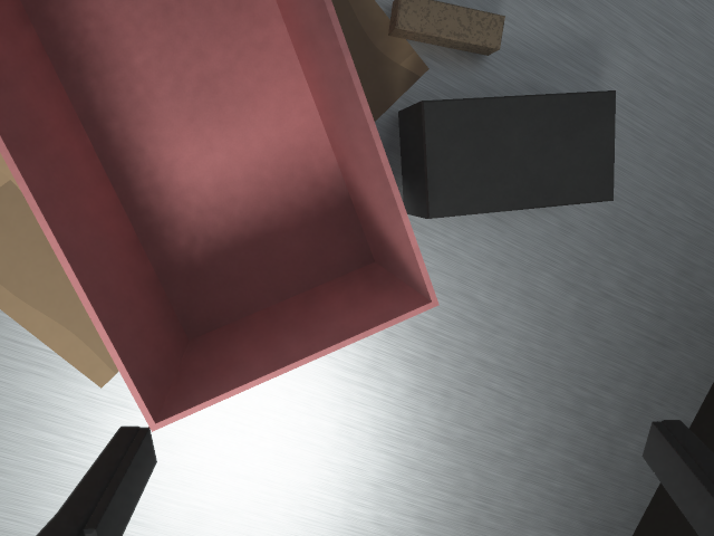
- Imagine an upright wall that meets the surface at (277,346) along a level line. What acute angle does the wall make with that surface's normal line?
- about 90 deg
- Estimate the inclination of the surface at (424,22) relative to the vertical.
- about 90 deg
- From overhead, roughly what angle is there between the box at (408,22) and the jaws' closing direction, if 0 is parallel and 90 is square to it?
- about 8 deg
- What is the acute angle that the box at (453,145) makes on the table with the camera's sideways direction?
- about 4 deg
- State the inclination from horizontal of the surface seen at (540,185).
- about 0 deg
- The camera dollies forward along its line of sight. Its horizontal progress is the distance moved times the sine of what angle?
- about 15 deg
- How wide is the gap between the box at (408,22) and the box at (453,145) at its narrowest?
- about 2.3 cm
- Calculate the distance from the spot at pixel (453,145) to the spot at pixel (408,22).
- about 5.9 cm
